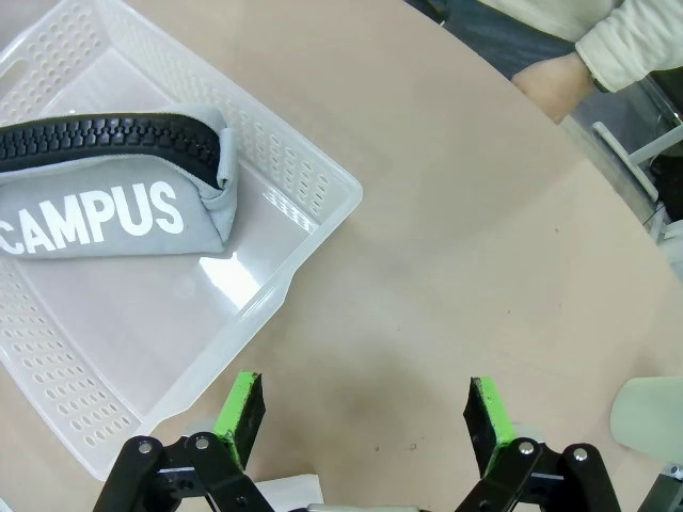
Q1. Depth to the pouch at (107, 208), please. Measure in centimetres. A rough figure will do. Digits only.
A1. 20

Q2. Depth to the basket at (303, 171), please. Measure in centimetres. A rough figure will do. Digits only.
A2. 21

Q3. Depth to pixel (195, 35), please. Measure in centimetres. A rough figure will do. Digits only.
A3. 28

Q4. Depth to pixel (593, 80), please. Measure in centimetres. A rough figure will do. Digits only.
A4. 37

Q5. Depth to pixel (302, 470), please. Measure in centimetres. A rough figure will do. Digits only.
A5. 24

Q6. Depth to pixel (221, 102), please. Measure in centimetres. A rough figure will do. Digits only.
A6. 21

